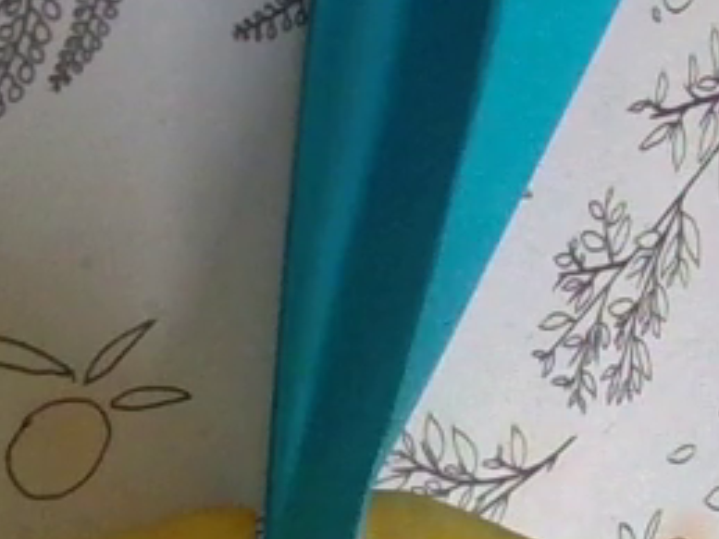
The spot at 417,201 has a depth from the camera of 96 mm.
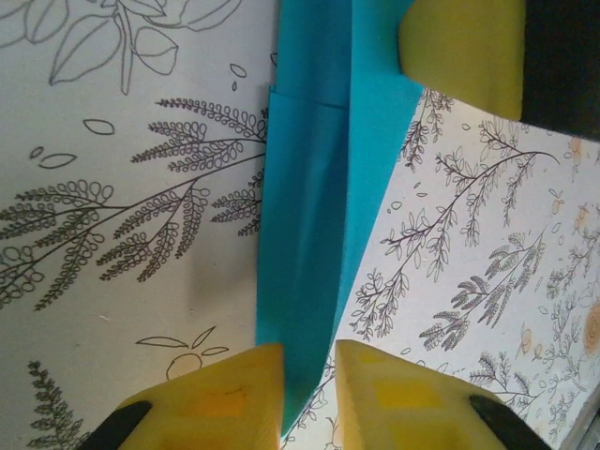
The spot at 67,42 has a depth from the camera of 69 mm.
